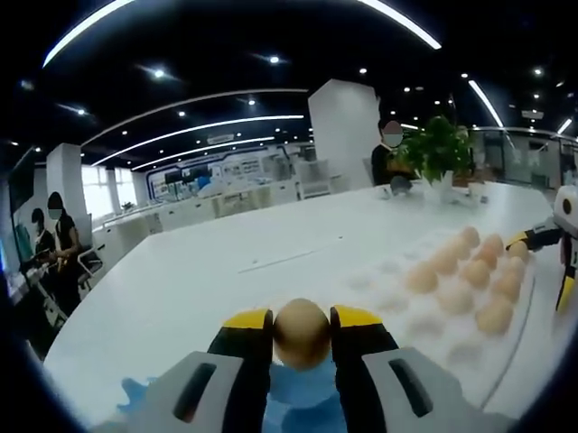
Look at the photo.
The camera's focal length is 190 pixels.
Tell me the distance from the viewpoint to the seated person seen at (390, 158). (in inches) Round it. 30 inches
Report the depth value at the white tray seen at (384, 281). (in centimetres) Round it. 20 centimetres
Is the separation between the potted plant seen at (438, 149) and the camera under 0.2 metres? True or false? False
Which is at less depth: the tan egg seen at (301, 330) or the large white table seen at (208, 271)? The tan egg
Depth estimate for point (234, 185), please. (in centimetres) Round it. 306 centimetres
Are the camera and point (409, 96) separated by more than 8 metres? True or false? False
